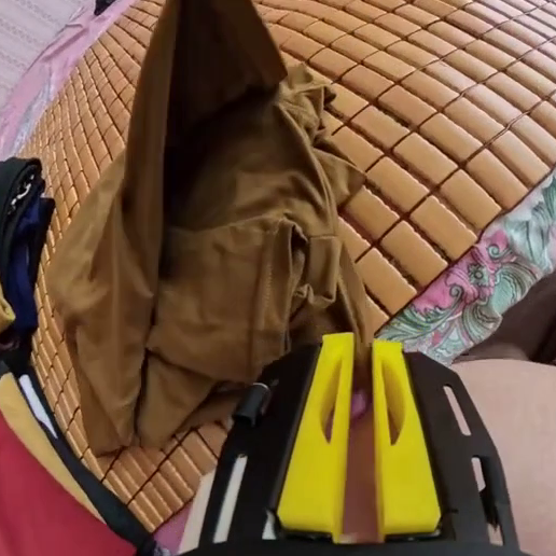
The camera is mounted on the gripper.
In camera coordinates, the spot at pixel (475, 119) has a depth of 7.4 in.
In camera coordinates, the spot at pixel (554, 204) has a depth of 6.4 in.
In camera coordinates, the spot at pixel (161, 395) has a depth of 9.8 in.
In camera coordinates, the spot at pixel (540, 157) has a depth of 6.4 in.
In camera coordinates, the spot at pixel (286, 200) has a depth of 8.3 in.
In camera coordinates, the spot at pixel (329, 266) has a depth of 7.5 in.
